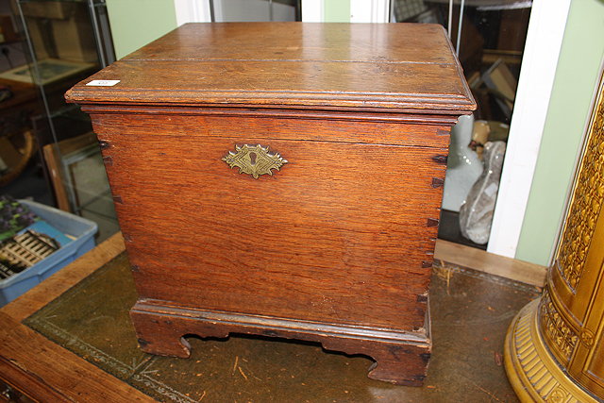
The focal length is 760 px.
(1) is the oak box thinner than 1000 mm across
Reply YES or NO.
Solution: YES
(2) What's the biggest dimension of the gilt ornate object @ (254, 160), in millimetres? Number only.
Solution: 82
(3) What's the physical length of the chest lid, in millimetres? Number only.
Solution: 553
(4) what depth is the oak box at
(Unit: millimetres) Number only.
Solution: 1038
